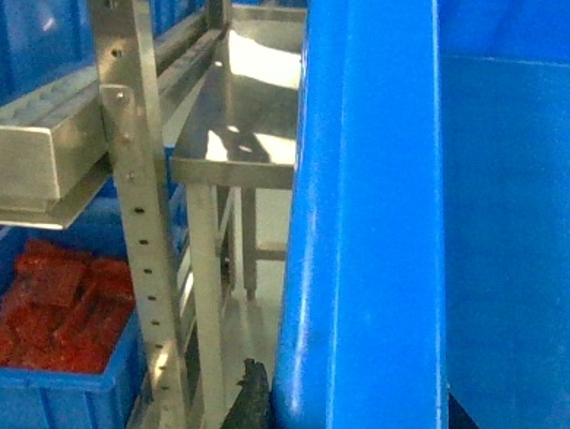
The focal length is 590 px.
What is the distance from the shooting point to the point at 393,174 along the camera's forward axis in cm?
8.3

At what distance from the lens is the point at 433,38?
3.68 inches

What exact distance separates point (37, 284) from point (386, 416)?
1131mm

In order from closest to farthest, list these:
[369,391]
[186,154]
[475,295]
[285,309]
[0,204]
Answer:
[369,391] → [285,309] → [475,295] → [0,204] → [186,154]

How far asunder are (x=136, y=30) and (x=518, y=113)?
451 mm

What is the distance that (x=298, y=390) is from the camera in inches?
3.18

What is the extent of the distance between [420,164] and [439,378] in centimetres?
3.0

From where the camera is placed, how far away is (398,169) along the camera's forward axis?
83 millimetres

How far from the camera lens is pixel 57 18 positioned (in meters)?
0.730

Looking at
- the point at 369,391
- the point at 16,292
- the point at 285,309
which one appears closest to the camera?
the point at 369,391

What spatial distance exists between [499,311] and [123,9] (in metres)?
0.510

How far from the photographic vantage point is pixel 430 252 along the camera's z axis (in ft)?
0.252

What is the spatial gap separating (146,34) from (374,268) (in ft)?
2.052

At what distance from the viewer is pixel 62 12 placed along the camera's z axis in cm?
74.1

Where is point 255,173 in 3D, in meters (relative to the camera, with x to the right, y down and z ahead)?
(-0.039, -0.053, 0.781)

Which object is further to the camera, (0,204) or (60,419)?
(60,419)

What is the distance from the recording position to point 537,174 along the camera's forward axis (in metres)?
0.270

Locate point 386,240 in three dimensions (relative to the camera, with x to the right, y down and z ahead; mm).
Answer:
(14, 4, 78)

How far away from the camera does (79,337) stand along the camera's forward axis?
100.9 centimetres

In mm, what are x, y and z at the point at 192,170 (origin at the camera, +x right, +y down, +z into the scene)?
(-121, -57, 781)

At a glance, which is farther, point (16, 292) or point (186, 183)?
point (16, 292)

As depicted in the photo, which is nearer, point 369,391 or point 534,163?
point 369,391
